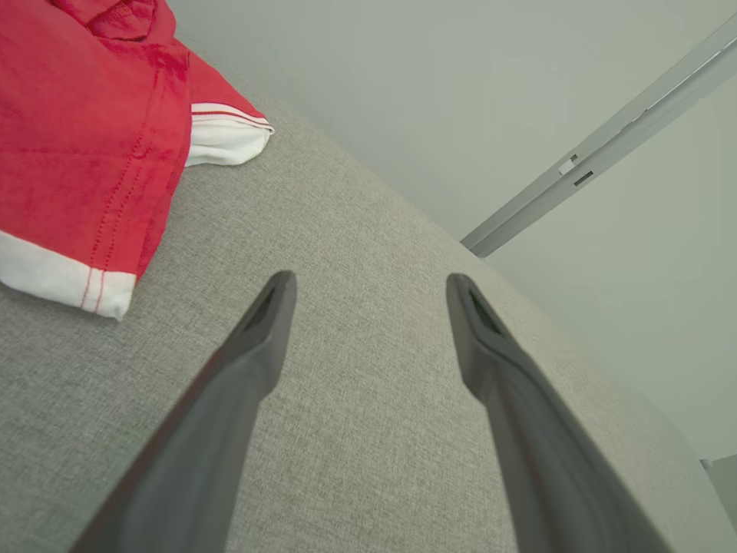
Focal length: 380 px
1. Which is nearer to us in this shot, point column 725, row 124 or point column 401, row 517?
point column 401, row 517
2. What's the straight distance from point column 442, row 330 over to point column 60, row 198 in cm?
25.4
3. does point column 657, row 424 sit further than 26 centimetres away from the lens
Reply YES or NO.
YES
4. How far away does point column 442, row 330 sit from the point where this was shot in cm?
30.2
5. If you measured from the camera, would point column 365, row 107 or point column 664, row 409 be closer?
point column 365, row 107
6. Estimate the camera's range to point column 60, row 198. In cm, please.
13.4
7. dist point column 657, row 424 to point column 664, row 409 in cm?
60.5
